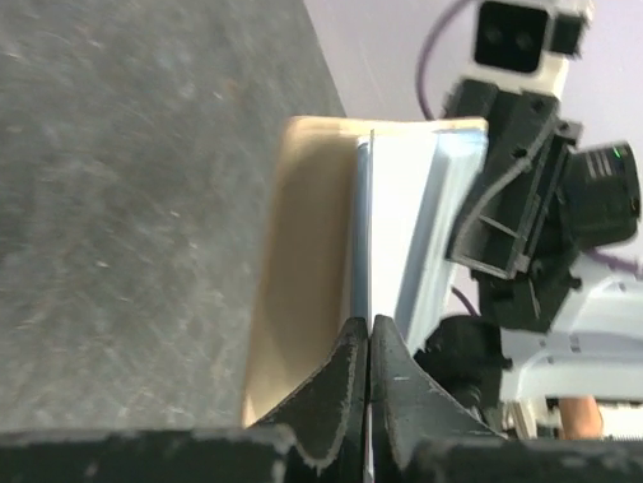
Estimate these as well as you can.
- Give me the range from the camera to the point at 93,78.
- 0.324 meters
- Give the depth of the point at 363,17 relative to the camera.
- 0.675 meters
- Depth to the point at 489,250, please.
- 0.290 meters
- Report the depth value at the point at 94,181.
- 0.308 meters
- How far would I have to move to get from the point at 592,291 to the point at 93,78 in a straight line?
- 0.365 meters
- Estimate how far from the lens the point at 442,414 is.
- 0.080 meters
